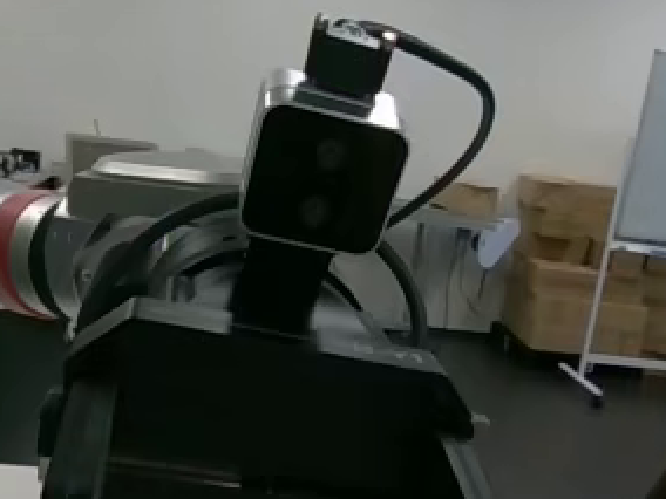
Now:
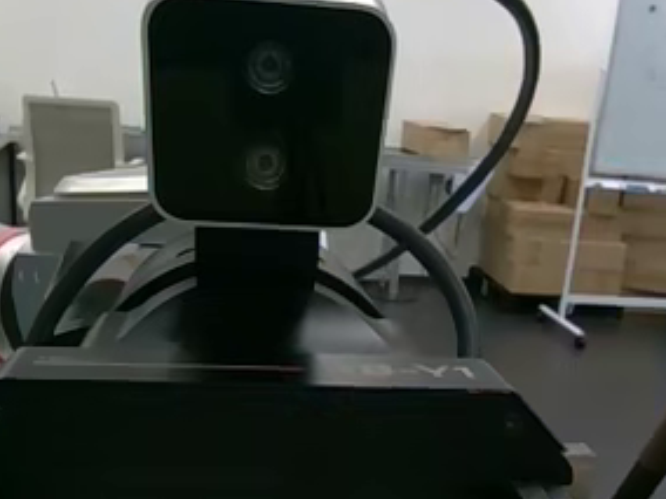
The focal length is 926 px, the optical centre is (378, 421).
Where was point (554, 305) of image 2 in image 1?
[574, 364]
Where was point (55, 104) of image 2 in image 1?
[96, 142]
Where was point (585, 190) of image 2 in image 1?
[609, 253]
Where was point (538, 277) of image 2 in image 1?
[558, 335]
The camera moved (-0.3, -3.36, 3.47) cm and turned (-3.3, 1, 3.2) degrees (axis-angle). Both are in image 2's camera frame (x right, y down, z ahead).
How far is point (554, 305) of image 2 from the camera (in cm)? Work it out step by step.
Same point in image 1: (574, 364)
Lens distortion: small
Without the rotation = (574, 364) rotated by (3.3, -1, -3.2) degrees = (553, 300)
Parallax in y = 300 - 305 = -5 px, too small to triangulate
Estimated depth ≈ 504.9 cm
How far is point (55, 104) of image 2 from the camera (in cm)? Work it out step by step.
Same point in image 1: (96, 142)
Lens distortion: small
Without the rotation = (96, 142) rotated by (3.3, -1, -3.2) degrees = (56, 98)
Parallax in y = 98 - 104 = -6 px, too small to triangulate
Estimated depth ≈ 398.7 cm
